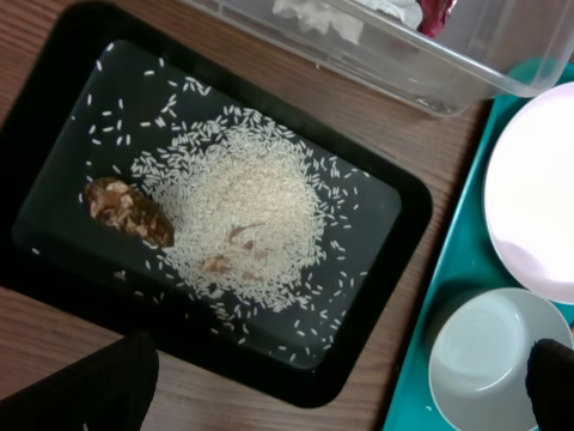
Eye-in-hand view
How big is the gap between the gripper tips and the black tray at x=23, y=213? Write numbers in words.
Twenty-nine centimetres
